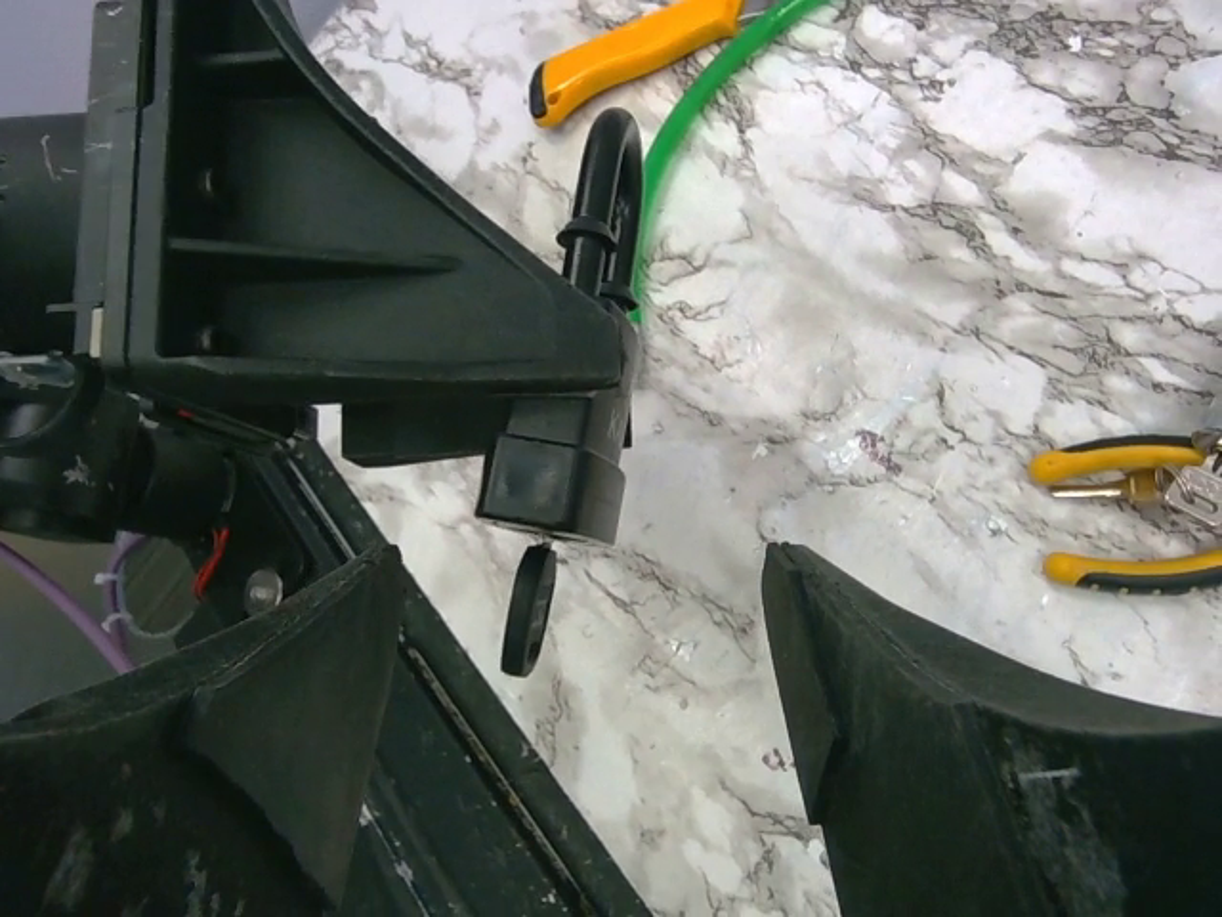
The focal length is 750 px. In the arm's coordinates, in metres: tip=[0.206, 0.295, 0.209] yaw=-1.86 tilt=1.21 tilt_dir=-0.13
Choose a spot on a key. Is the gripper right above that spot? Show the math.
Key: pixel (529, 608)
Spot straight below the gripper: (587, 562)
Gap right in the picture ≈ -0.014 m
Gap up in the picture ≈ -0.008 m
Picture right, in the arm's axes = (cos(yaw), sin(yaw)) = (cos(-1.86), sin(-1.86)) = (-0.285, -0.958)
Picture up, in the arm's axes = (-sin(yaw), cos(yaw)) = (0.958, -0.285)
Move = gap right × picture right + gap up × picture up = -0.014 × (-0.285, -0.958) + (-0.008) × (0.958, -0.285) = (-0.004, 0.016) m
New position = tip + move = (0.206, 0.295) + (-0.004, 0.016) = (0.202, 0.311) m
Length of the move = √((-0.004)² + 0.016²) = 0.016 m
Lined up (within 0.02 m)? 0.016 < 0.02, so yes
